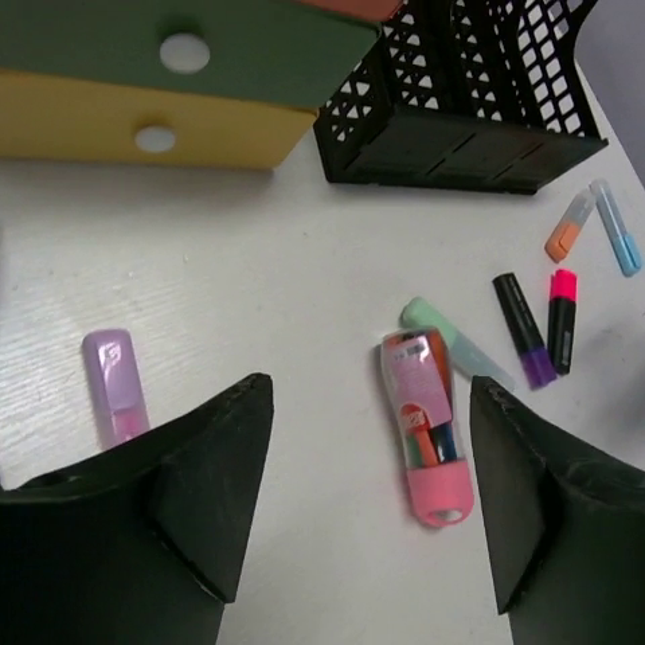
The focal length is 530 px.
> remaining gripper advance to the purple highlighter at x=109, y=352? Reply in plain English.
0.082 m ahead.
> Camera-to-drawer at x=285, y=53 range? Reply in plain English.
Its depth is about 0.266 m.
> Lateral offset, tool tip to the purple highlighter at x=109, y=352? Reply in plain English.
Something like 0.142 m to the left.
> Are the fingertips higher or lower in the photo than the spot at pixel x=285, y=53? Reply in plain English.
In the photo, the fingertips appear lower than the spot at pixel x=285, y=53.
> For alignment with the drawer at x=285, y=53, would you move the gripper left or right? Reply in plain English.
That's left.
